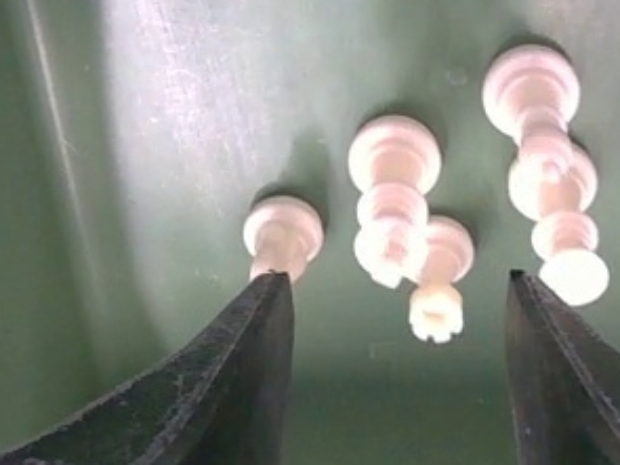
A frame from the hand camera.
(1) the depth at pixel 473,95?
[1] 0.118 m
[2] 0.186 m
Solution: 2
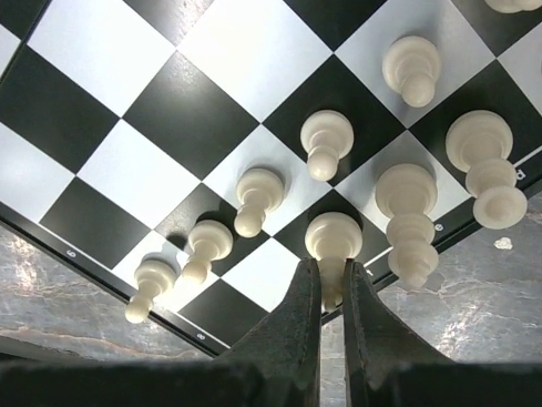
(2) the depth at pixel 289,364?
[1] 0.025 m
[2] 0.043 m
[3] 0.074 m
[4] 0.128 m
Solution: 3
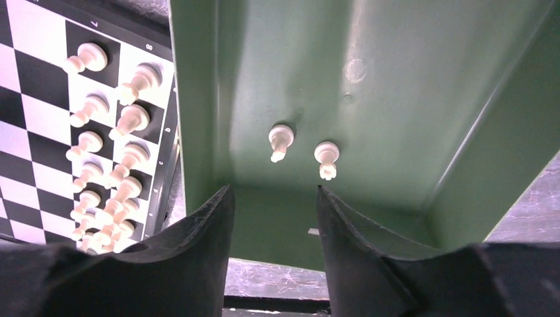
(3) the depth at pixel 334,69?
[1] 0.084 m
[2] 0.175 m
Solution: 2
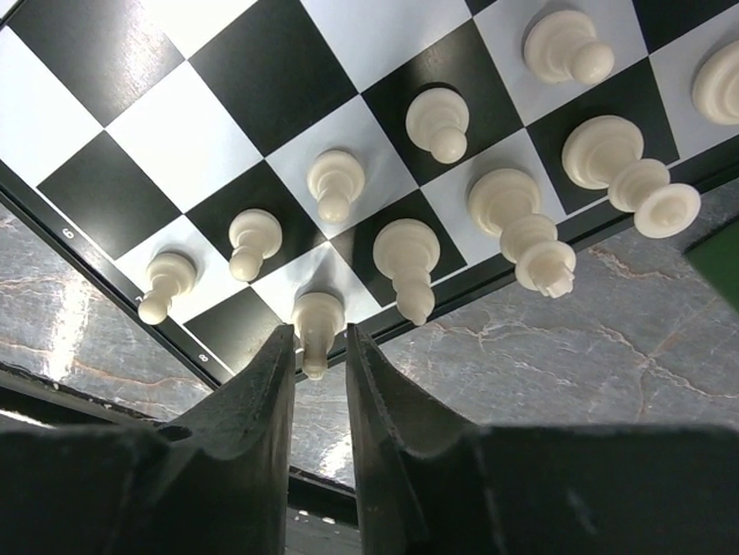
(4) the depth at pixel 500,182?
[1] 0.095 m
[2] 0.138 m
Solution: 2
